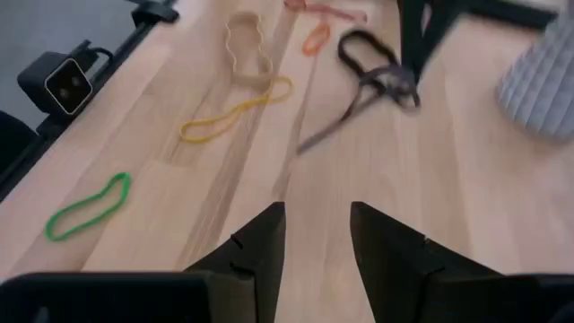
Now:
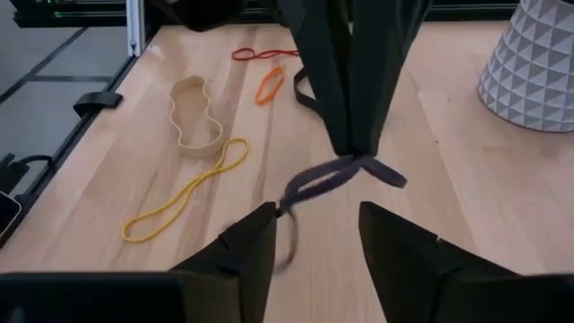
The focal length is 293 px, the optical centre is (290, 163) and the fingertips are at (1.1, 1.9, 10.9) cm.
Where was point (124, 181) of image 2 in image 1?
[180, 90]
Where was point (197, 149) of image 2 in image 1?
[248, 77]
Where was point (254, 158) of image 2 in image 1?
[296, 98]
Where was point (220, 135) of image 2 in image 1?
[270, 71]
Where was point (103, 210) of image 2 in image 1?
[161, 109]
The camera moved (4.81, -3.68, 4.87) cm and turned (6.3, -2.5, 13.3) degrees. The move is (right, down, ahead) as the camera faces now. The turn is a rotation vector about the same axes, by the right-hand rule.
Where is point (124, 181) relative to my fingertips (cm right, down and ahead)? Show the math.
Match in image 1: (180, 90)
Lens distortion: small
Without the rotation = (180, 90) rotated by (-6.3, 2.5, -13.3) degrees = (186, 149)
Disparity in x = 186 − 124 = 62 px
Pixels from centre = 186 − 290 = -104 px
Depth = (focal length × move right − pixels from centre × move ahead) / disparity = (293 × 4.81 − (-104) × 4.87) / 62 = (1409.33 − (-506.48)) / 62 = 1915.81 / 62 = 30.9 cm
Right of the camera = (x − centre x) × depth / focal length = (124 − 290) × 30.9 / 293 = -17.5 cm
Down from the camera = (y − centre y) × depth / focal length = (181 − 163) × 30.9 / 293 = 1.9 cm
Offset = (right, down, depth) − fingertips = (-17.5, 1.9, 30.9) − (1.1, 1.9, 10.9) = (-18.6, 0.0, 20.0) cm
Is that point where the fingertips would close? no
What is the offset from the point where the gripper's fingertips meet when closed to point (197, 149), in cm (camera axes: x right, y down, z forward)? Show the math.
Match in image 1: (248, 77)
Lens distortion: small
Without the rotation = (248, 77) rotated by (-6.3, 2.5, -13.3) degrees = (247, 121)
Disparity in x = 247 − 197 = 50 px
Pixels from centre = 247 − 290 = -43 px
Depth = (focal length × move right − pixels from centre × move ahead) / disparity = (293 × 4.81 − (-43) × 4.87) / 50 = (1409.33 − (-209.41)) / 50 = 1618.74 / 50 = 32.4 cm
Right of the camera = (x − centre x) × depth / focal length = (197 − 290) × 32.4 / 293 = -10.3 cm
Down from the camera = (y − centre y) × depth / focal length = (149 − 163) × 32.4 / 293 = -1.5 cm
Offset = (right, down, depth) − fingertips = (-10.3, -1.5, 32.4) − (1.1, 1.9, 10.9) = (-11.4, -3.4, 21.5) cm
Is that point where the fingertips would close? no
